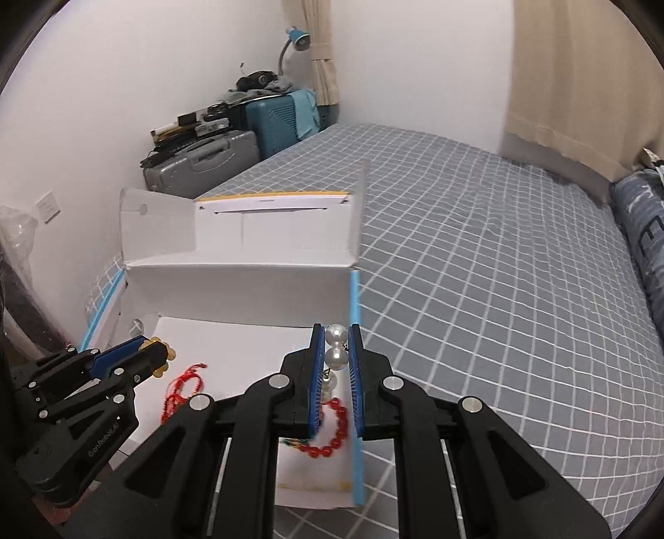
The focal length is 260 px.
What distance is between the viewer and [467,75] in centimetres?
73.6

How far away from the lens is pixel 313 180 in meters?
0.766

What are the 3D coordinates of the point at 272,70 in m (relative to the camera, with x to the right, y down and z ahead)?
(-0.350, -1.049, 1.009)

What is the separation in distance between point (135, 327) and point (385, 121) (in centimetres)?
126.2

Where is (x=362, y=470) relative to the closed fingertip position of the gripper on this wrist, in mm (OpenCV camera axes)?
(15, 102, 7)

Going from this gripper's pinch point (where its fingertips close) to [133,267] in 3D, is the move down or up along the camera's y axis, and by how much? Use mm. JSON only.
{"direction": "up", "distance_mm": 40}

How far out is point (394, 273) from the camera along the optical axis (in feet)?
1.465

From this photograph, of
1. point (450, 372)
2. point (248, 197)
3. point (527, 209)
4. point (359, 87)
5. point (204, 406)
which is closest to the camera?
point (204, 406)

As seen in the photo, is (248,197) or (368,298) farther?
(248,197)

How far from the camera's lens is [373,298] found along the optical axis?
0.397 meters

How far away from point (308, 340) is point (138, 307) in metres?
0.276

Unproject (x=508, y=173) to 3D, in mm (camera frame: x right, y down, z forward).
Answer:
(661, -375, 782)

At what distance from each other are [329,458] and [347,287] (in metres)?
0.199

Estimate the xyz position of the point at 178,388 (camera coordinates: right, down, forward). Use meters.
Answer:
(-0.219, 0.162, 0.271)

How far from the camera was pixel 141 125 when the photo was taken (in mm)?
645

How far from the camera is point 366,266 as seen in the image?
1.498 ft

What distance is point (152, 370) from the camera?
12.6 cm

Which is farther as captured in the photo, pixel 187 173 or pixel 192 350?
pixel 187 173

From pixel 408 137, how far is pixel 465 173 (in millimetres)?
343

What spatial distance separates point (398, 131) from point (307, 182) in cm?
59.0

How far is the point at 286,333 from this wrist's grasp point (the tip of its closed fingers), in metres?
0.237

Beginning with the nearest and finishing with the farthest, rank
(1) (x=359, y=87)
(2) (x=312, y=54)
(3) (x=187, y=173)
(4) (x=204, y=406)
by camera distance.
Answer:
(4) (x=204, y=406)
(3) (x=187, y=173)
(2) (x=312, y=54)
(1) (x=359, y=87)

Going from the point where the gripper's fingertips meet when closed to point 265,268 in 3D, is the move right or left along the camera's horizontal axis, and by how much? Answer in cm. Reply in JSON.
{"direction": "left", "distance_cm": 8.2}

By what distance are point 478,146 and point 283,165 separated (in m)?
0.841

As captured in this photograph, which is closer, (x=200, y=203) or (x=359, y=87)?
(x=200, y=203)

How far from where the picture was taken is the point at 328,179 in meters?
0.769

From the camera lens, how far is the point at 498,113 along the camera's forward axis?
767 mm
